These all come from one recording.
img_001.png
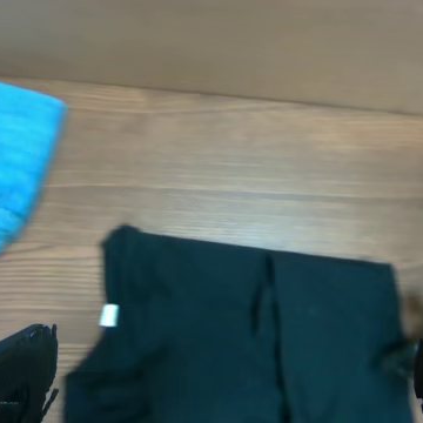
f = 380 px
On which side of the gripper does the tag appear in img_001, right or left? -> left
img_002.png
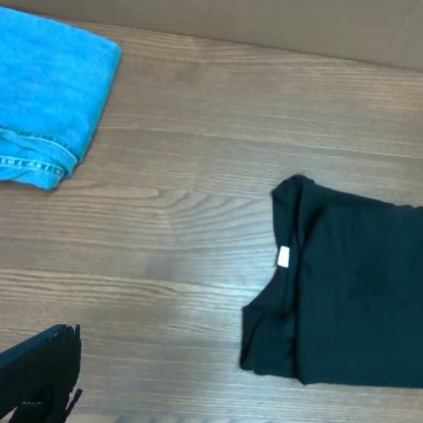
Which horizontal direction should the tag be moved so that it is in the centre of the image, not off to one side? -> left
